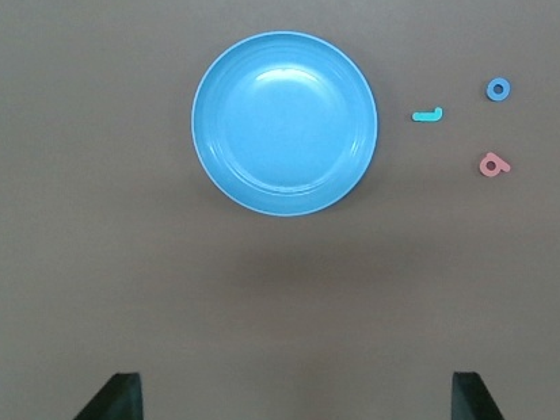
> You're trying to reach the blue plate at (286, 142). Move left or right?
left
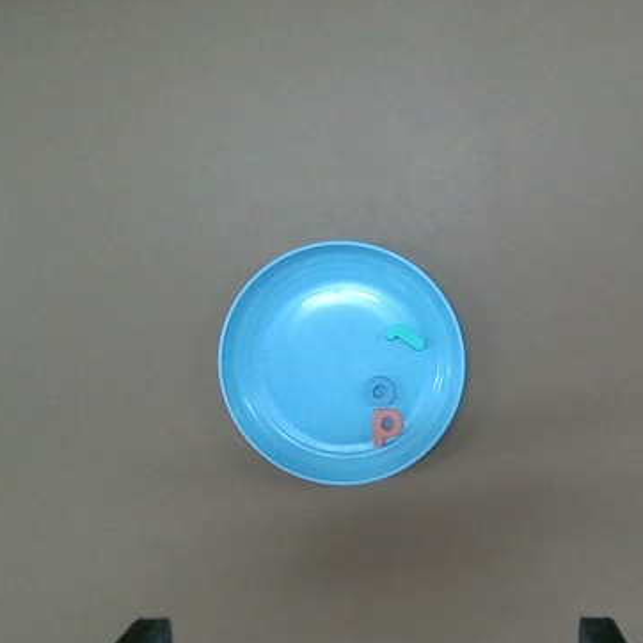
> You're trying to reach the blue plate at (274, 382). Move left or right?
left
